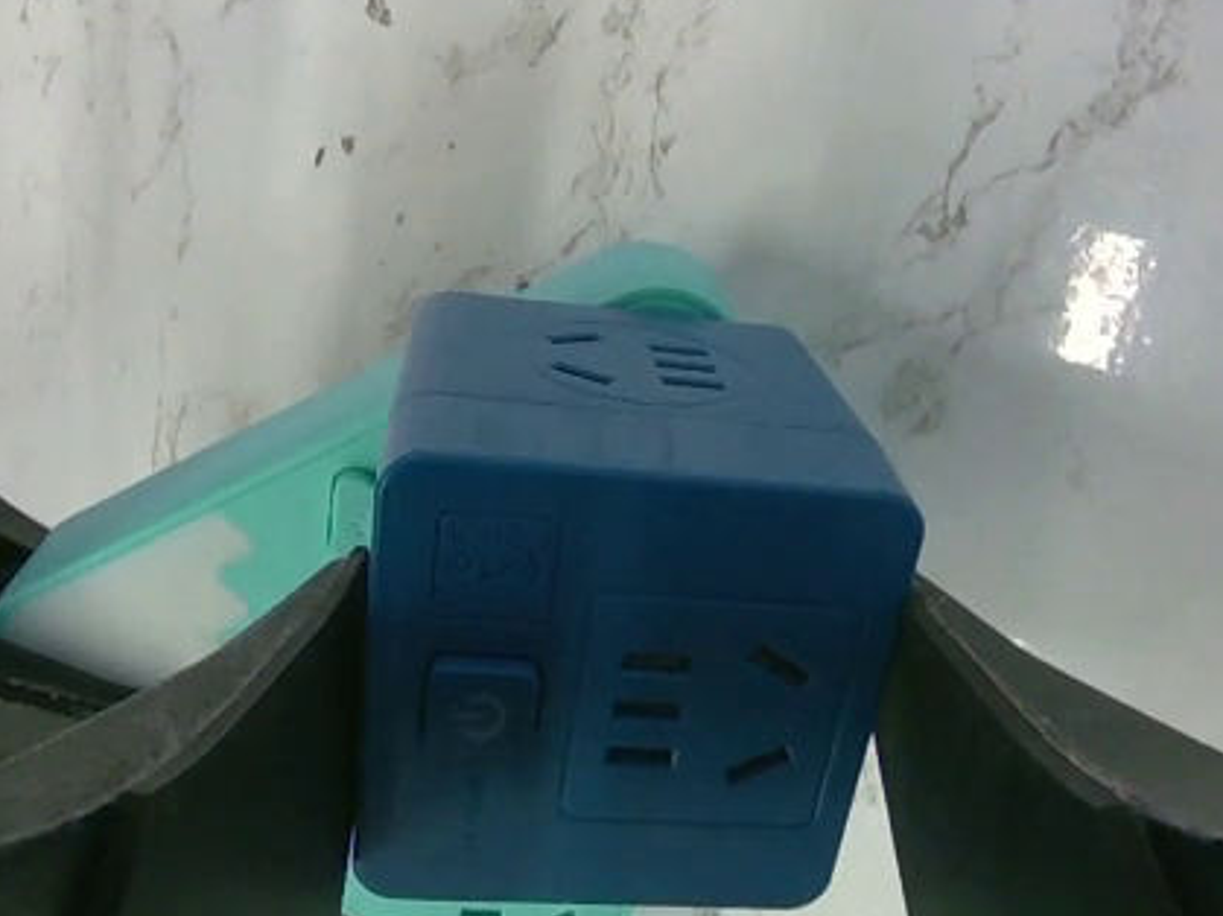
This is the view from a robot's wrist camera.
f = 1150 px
* **the blue cube plug real width:** 5.6 centimetres
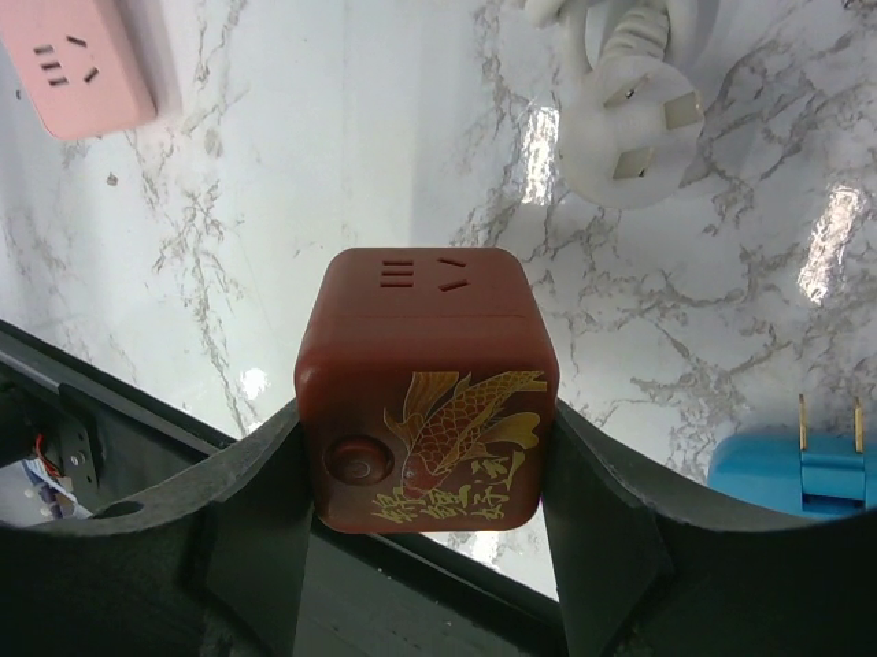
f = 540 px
* **the red cube socket real width:** 5.4 centimetres
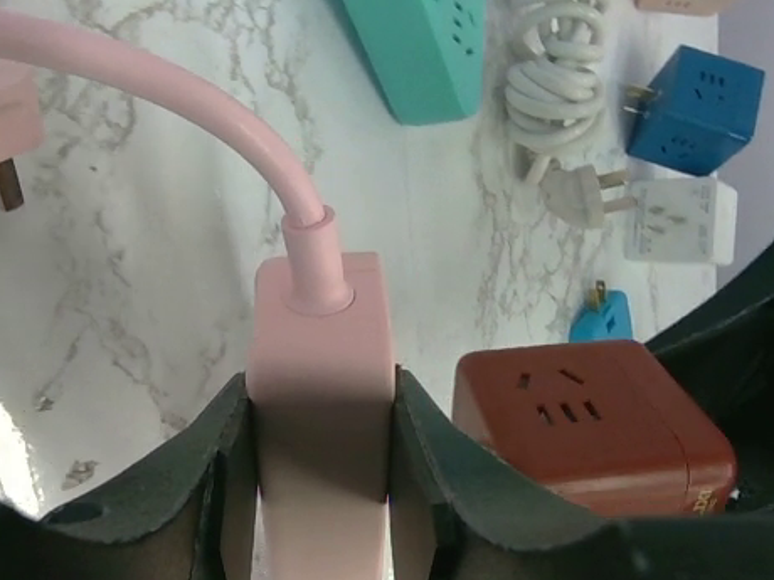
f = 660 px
* **the white plug-in adapter at (682, 222) real width:** 7.4 centimetres
